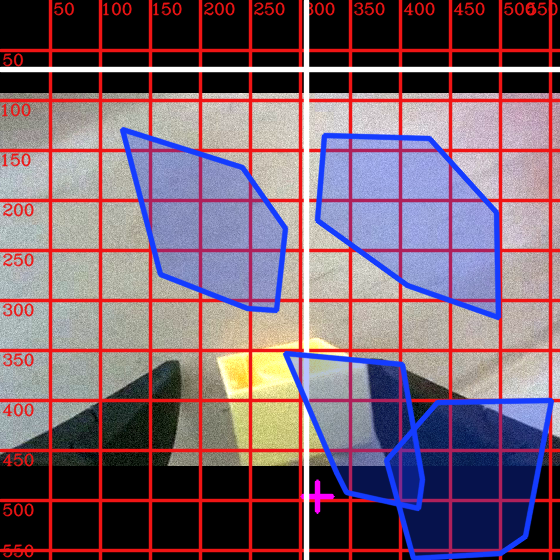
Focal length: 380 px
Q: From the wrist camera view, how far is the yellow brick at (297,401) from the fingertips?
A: about 25 millimetres
